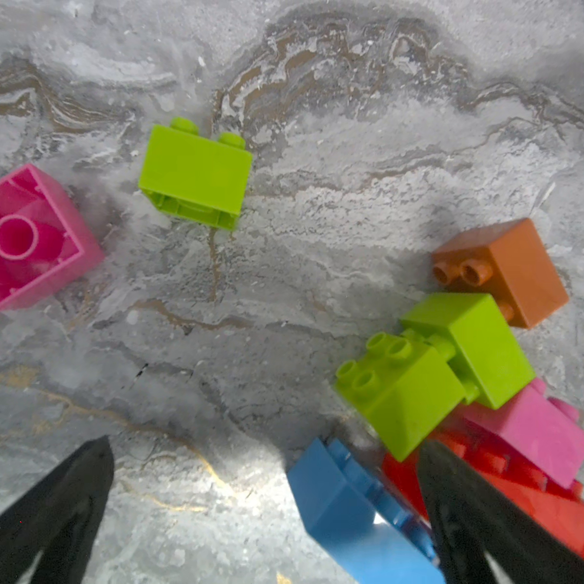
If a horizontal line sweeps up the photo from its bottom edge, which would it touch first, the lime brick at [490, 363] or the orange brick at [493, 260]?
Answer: the lime brick
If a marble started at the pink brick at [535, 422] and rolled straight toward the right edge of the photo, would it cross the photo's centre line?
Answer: no
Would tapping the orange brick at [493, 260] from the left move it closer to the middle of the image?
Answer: no
